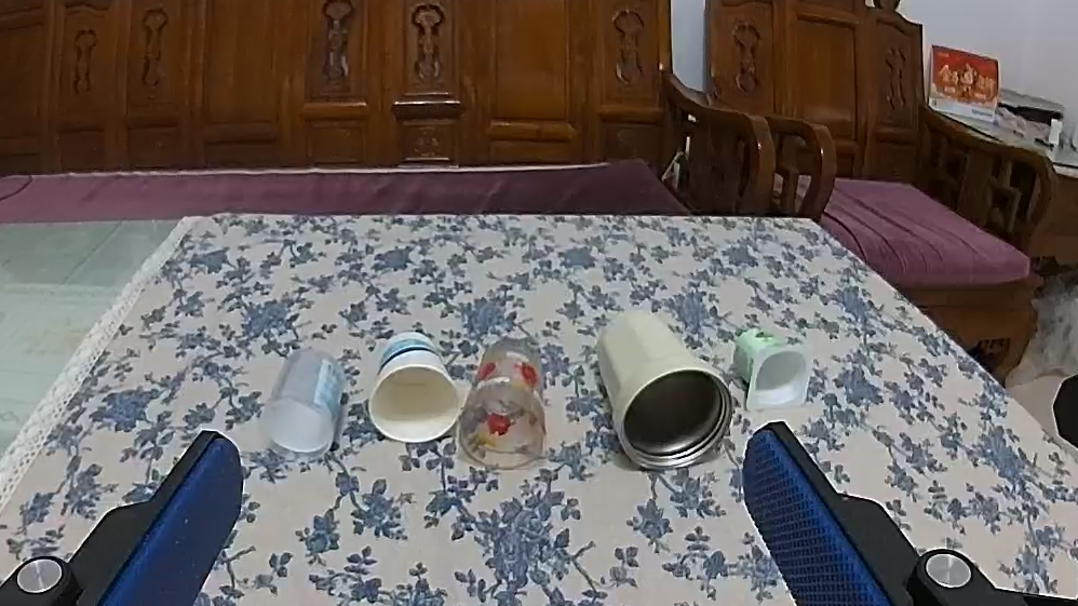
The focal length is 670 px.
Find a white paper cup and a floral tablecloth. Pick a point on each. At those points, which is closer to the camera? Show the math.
White paper cup: pixel (411, 390), depth ≈ 50.5 cm
Floral tablecloth: pixel (496, 597), depth ≈ 37.9 cm
Compare the depths: 37.9 < 50.5
Answer: floral tablecloth
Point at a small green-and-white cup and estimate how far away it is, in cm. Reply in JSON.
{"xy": [770, 369], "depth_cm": 55.7}
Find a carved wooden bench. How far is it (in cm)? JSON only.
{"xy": [323, 89], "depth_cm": 153.5}
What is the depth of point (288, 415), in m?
0.481
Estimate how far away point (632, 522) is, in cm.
44.1
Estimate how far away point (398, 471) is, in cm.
48.4
